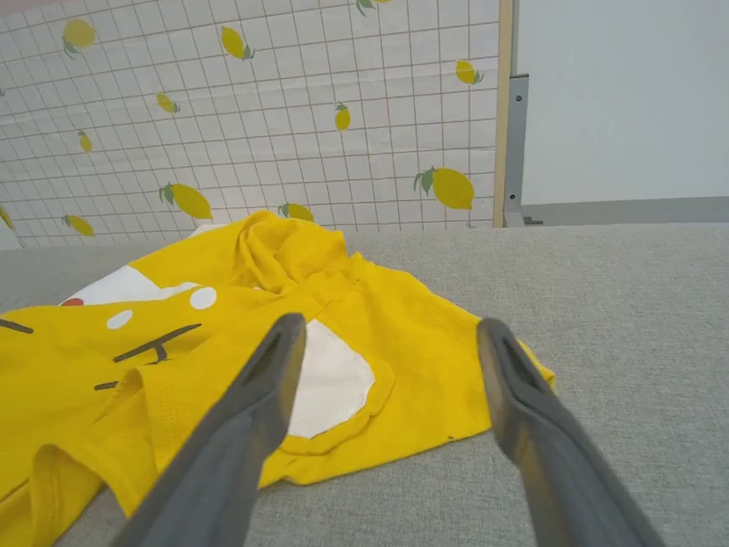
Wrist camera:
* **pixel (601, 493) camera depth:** 61 mm.
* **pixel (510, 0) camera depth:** 683 mm.
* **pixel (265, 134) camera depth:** 871 mm.
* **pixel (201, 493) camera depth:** 60 mm.
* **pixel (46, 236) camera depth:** 1117 mm.
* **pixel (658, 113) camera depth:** 866 mm.
